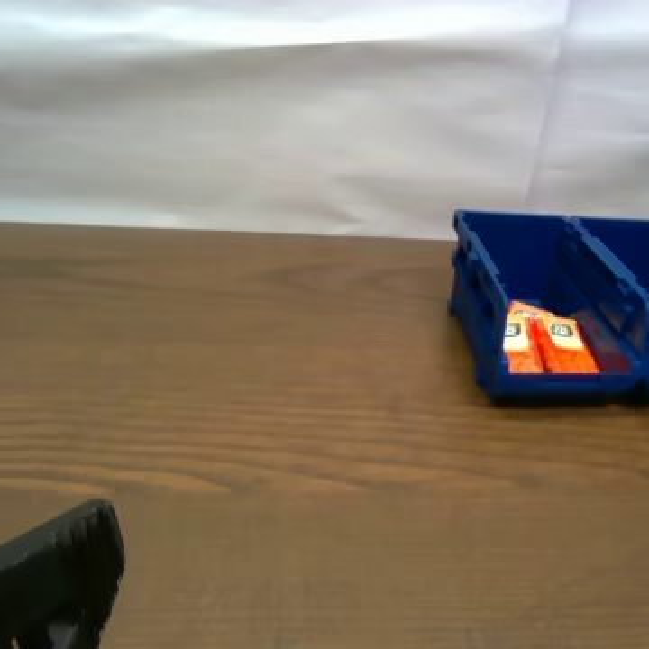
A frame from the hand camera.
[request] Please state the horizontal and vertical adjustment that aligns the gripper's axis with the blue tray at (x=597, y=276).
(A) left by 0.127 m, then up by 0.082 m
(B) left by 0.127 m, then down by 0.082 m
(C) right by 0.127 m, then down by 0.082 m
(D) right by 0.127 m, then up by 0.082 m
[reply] C
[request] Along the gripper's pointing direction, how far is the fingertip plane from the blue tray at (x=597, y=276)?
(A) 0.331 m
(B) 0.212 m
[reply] A
